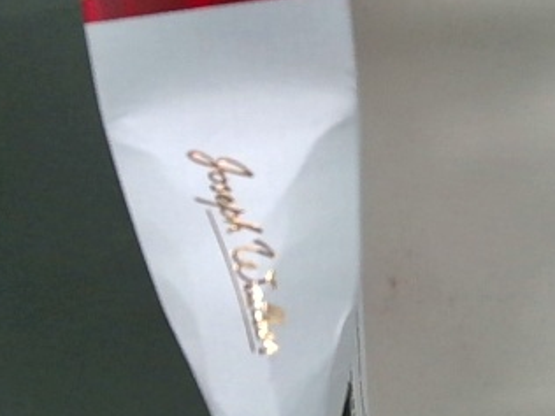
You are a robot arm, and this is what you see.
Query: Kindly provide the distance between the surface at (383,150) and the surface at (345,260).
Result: I get 12.2 centimetres.
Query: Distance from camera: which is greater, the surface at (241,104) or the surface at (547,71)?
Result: My answer is the surface at (547,71).
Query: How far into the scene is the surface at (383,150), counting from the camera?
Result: Roughly 22.3 centimetres from the viewpoint.
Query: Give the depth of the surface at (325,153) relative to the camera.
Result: 10.3 centimetres from the camera.
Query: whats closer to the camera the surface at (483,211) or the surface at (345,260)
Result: That would be the surface at (345,260).
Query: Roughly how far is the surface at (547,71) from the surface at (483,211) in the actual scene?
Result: Roughly 5.1 centimetres.
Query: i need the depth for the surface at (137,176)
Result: About 10.6 centimetres.
